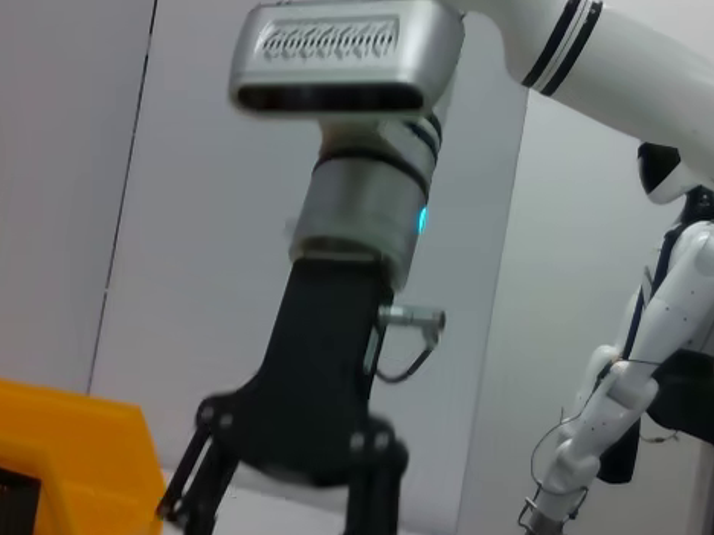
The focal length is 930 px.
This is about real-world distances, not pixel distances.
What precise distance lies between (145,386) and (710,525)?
1.525 m

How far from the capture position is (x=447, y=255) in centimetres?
94.3

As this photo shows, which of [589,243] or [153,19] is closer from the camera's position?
[153,19]

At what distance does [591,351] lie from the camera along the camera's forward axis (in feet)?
8.353

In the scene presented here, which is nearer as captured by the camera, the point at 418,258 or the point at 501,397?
the point at 418,258

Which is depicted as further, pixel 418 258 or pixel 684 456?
pixel 684 456

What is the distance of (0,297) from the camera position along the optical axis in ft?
2.666

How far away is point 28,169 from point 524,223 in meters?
1.914

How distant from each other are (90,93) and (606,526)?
6.581ft

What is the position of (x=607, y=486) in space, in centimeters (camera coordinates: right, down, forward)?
(65.0, 57.0, 248.2)

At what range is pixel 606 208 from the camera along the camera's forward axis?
2.538 m

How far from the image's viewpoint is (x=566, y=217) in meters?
2.557

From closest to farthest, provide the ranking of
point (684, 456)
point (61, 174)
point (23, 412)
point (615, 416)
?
point (23, 412) < point (61, 174) < point (615, 416) < point (684, 456)

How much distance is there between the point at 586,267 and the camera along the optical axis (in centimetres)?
254.9

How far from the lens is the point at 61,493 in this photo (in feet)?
1.708

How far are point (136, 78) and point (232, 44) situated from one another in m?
0.110

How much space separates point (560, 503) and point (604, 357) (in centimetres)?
44.6

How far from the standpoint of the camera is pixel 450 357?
3.081 ft

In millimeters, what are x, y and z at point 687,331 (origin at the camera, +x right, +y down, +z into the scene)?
(694, 134, 2005)

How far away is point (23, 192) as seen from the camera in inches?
32.10

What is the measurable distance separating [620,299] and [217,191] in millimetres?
1775

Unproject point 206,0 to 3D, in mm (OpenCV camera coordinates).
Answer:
(-161, -287, 986)

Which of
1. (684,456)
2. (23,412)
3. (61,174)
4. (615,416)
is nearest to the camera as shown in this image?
(23,412)
